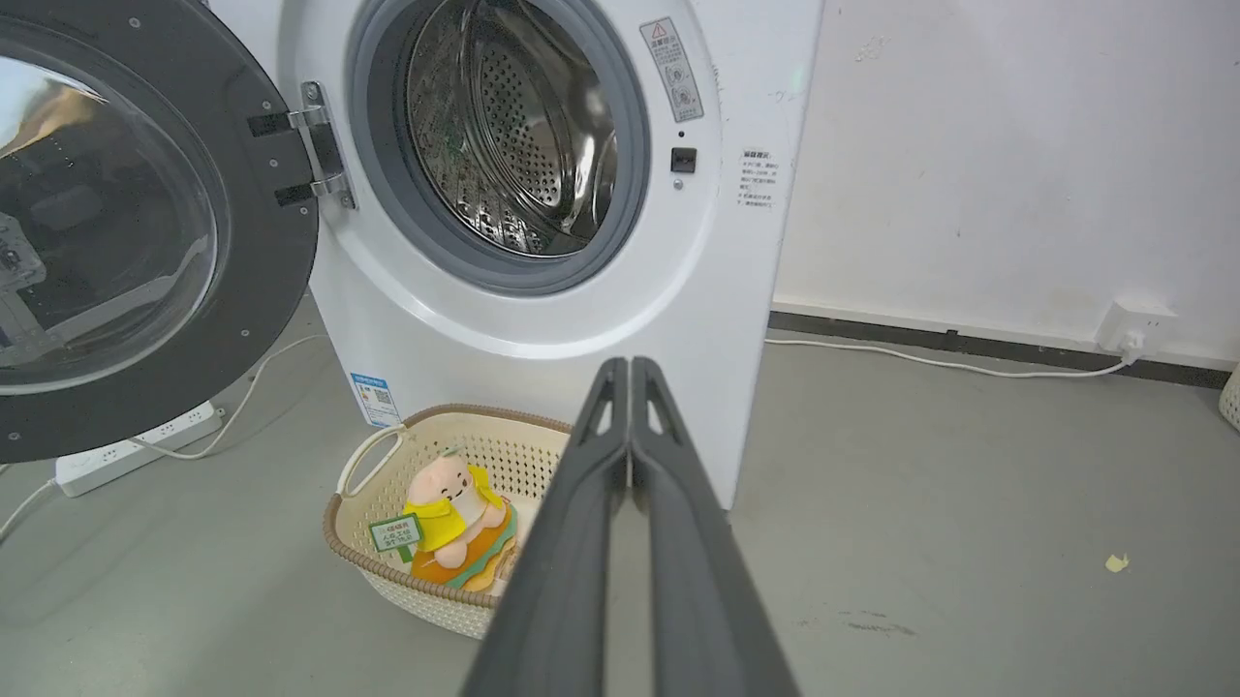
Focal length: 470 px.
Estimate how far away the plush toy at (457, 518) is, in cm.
59.4
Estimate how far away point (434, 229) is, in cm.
58.3
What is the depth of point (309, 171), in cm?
52.2
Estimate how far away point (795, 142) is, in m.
0.380
